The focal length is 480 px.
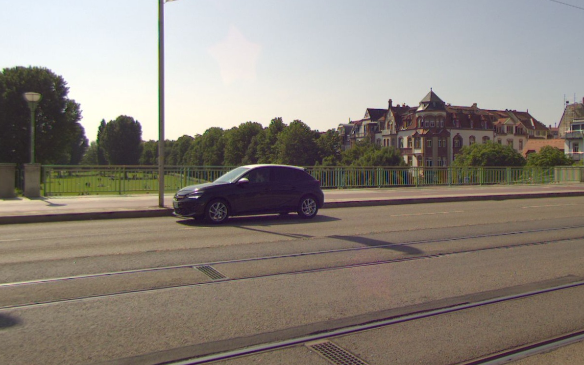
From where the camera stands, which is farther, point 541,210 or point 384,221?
point 541,210

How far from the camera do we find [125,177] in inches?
738

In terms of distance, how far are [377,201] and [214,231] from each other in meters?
8.53

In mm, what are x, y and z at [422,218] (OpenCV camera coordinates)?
(3212, 850, 11809)

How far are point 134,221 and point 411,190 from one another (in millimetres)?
11676

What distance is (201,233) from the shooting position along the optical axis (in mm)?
9465

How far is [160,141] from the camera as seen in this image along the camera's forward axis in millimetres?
14527

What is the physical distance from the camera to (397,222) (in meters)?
11.1

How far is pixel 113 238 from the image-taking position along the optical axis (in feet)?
29.4

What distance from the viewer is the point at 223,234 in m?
9.15

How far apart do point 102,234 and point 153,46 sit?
690 centimetres

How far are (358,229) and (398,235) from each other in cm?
100

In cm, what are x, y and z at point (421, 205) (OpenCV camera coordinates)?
(420, 70, 1548)

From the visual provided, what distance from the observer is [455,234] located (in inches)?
342

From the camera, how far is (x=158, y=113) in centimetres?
1444

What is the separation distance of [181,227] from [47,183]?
946 cm

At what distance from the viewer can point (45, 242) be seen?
8667 millimetres

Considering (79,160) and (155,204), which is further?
(79,160)

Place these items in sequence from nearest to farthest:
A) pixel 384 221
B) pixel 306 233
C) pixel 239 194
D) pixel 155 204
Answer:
pixel 306 233 → pixel 384 221 → pixel 239 194 → pixel 155 204

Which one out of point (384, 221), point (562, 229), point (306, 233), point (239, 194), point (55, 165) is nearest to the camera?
point (306, 233)

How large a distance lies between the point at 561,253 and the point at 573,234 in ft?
7.23

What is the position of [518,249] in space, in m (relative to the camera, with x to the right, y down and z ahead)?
(3.45, 0.98, 7.24)

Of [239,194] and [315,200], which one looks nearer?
[239,194]
